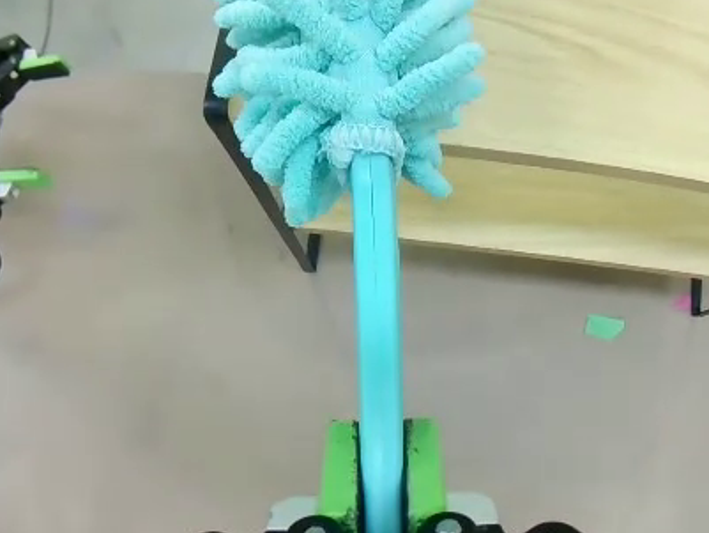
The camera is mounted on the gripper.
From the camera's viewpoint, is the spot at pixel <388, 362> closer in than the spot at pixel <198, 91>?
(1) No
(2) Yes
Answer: 2
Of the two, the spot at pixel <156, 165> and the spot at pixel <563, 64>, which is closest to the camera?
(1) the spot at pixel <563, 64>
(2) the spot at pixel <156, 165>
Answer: 1
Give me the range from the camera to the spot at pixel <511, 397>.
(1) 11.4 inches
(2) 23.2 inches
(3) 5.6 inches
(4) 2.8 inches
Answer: 2
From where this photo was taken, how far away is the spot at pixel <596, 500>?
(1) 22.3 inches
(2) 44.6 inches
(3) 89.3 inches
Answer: 1
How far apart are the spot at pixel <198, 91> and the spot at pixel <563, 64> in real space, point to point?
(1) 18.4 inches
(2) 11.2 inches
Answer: 1
